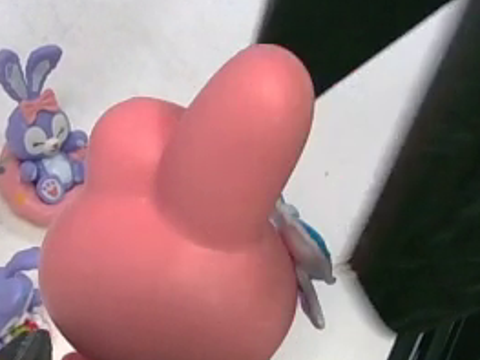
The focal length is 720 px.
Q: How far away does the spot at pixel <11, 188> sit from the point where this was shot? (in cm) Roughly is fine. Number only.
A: 39
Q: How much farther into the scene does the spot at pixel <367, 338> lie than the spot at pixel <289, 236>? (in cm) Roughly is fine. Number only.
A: 36
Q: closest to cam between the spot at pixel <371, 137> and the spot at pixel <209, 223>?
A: spot at pixel <209, 223>
